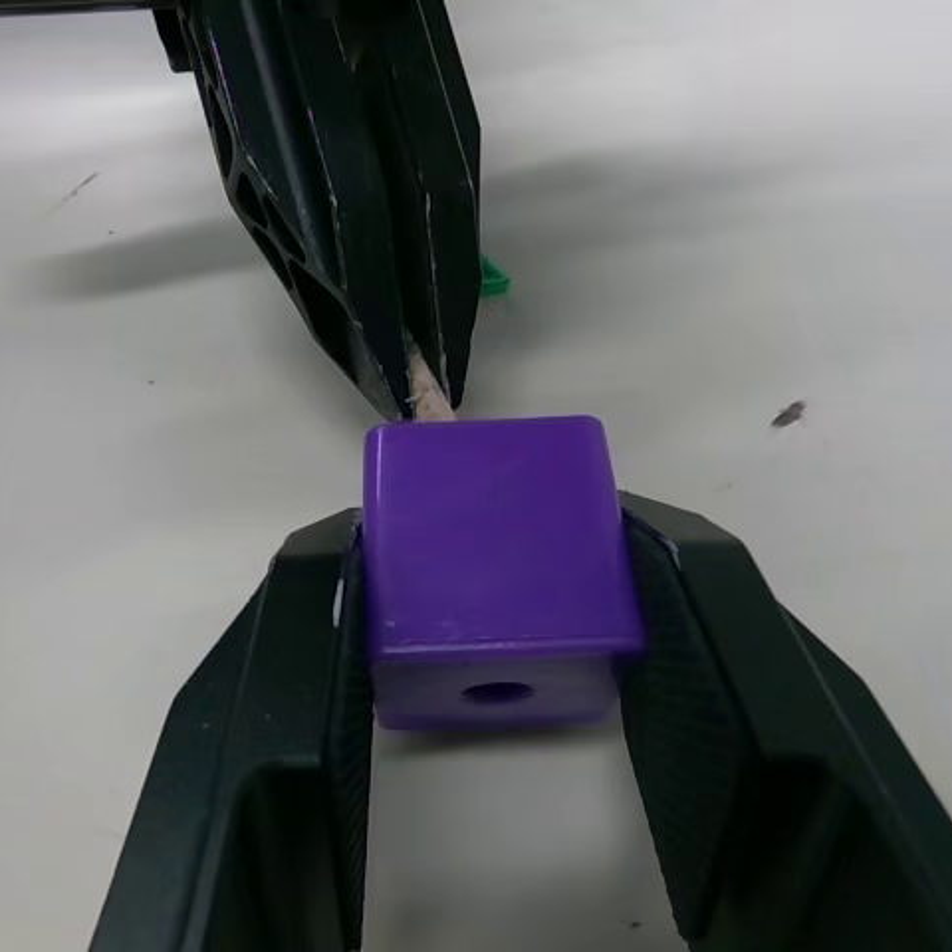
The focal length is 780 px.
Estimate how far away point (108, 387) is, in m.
0.141
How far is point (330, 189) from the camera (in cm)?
10.3
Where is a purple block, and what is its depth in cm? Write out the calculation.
Position in the image: (500, 590)
Opposite edges: (367, 580), (626, 566)
Apparent size = √((626 − 367)² + (580 − 566)²) = 259 px
Physical size ≈ 2.7 cm
Depth = focal length × physical size / apparent size = 780 × 2.7 / 259 = 8.1 cm
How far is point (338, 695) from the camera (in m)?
0.064
